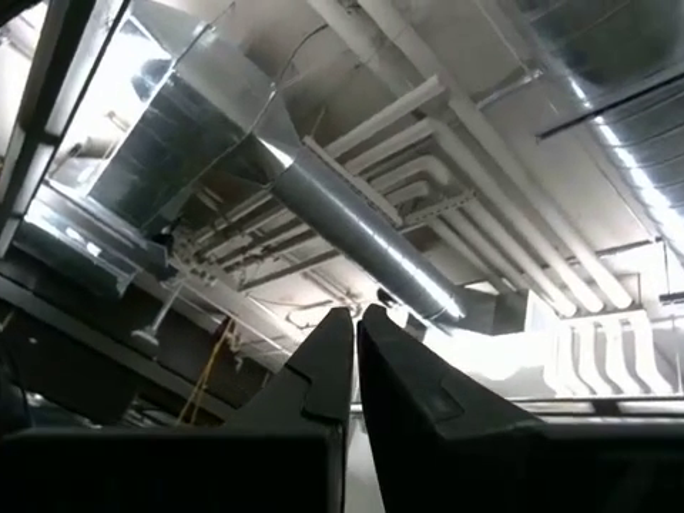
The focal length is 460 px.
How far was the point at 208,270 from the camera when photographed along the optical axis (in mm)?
3930

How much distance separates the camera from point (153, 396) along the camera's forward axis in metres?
4.63

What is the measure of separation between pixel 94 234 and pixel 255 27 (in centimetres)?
243.6

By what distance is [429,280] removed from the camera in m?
2.94

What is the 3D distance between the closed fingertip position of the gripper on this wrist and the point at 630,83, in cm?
179.1

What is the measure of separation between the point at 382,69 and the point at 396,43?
0.513 ft

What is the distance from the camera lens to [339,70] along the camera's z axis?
2.37 m

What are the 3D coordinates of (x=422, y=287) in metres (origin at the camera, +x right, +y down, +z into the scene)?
(0.499, 0.193, 2.943)

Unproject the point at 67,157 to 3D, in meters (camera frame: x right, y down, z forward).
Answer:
(-1.939, -0.699, 3.157)

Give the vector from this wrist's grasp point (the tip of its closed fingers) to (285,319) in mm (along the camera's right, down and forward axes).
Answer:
(-535, 570, 4172)

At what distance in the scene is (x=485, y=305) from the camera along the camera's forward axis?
127.49 inches

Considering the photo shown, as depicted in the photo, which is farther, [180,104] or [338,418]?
[180,104]

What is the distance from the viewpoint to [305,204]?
256.2 cm

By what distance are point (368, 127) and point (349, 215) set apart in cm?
49.1

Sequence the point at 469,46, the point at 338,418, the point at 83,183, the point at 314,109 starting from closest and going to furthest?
the point at 338,418, the point at 469,46, the point at 314,109, the point at 83,183

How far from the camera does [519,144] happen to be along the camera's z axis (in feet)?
7.80

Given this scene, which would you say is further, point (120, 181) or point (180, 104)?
point (120, 181)

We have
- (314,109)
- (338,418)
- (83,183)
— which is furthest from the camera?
(83,183)

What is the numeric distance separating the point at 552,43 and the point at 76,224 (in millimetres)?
3689

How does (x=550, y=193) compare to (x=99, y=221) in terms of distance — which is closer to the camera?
(x=550, y=193)

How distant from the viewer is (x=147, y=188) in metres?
3.10

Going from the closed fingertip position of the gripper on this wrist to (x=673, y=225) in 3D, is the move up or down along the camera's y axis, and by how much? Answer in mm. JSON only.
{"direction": "up", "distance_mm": 140}

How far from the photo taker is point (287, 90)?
2.55 m

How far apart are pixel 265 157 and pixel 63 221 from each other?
233.9cm

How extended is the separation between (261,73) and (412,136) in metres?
0.88

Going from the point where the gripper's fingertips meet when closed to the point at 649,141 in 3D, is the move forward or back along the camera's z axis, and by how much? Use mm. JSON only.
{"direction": "forward", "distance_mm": 1539}

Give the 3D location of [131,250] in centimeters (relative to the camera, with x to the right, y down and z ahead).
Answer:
(-180.2, -5.4, 386.6)
